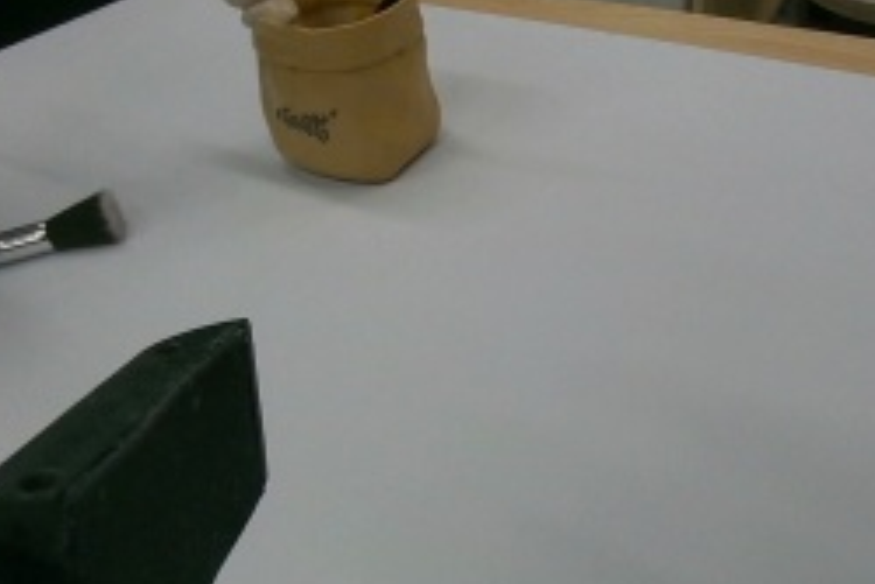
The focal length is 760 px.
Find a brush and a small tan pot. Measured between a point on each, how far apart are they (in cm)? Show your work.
Brush: pixel (89, 225), depth ≈ 34.2 cm
Small tan pot: pixel (351, 113), depth ≈ 33.6 cm
Gap across the image ≈ 13.0 cm
Depth gap = 34.2 − 33.6 = 0.6 cm
Distance = √(gap across the image² + depth gap²) = √(13.0² + 0.6²) = 13.0 cm
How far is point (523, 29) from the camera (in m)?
0.490
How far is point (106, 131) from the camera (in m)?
0.433
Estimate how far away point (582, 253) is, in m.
0.308
